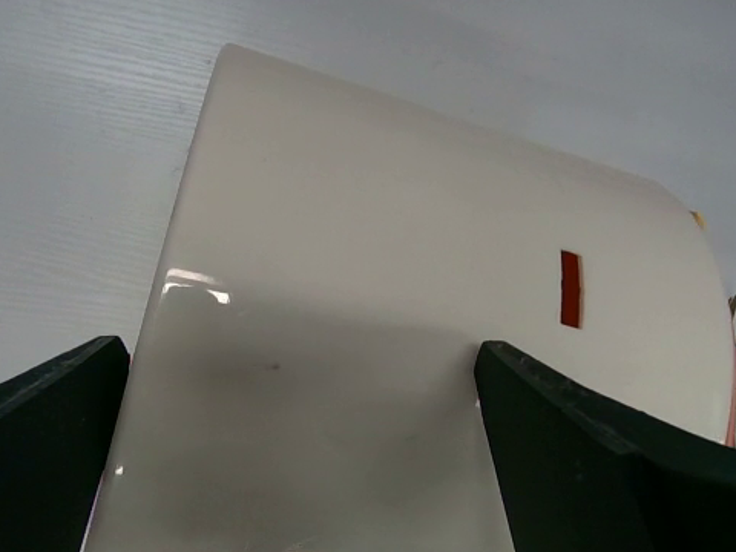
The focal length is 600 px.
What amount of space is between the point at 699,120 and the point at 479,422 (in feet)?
1.368

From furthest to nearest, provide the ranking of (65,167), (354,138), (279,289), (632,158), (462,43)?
(632,158) > (462,43) > (65,167) > (354,138) > (279,289)

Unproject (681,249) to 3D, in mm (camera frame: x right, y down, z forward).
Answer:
(94, -8, 187)

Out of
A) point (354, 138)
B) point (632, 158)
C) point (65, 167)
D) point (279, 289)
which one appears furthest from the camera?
point (632, 158)

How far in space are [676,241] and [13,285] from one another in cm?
33.6

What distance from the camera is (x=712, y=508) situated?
0.065 metres

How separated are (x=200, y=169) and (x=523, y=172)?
0.095 m

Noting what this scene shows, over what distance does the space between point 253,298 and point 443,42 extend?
31.9 centimetres

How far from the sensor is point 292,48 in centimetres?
37.3

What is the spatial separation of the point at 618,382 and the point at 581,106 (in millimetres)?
326

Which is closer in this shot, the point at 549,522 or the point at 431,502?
the point at 549,522

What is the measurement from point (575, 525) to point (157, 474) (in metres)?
0.084

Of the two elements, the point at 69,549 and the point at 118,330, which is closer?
the point at 69,549

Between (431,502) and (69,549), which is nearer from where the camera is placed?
(69,549)

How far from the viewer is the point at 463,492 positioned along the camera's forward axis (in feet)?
0.491

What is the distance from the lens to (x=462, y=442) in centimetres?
15.0

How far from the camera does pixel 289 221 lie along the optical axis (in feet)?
0.474

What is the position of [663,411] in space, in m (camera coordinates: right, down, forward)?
(0.078, 0.036, 0.163)

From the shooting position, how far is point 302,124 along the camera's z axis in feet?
0.514

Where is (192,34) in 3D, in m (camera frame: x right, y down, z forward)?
(-0.106, -0.145, 0.354)

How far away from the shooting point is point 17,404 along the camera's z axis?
0.305ft

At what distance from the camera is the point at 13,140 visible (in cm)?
32.9

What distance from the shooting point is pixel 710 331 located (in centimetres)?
17.5
